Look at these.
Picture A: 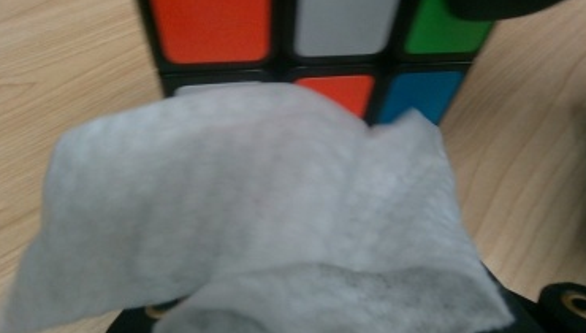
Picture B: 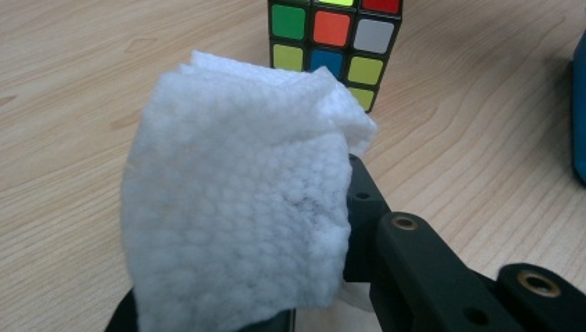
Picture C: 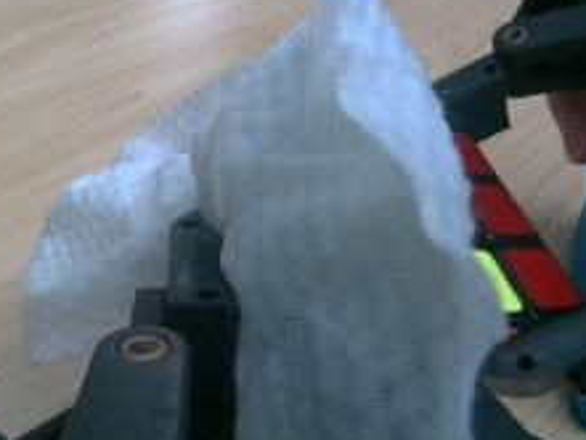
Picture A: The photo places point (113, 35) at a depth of 175 mm.
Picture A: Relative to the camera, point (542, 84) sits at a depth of 176 mm.
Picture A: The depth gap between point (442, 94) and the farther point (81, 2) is 120 mm.
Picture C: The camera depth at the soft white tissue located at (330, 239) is 67 mm.
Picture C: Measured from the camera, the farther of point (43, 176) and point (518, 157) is point (518, 157).
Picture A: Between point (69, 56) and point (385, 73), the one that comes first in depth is point (385, 73).
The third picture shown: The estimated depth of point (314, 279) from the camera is 69 mm.
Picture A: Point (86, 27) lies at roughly 176 mm from the camera.
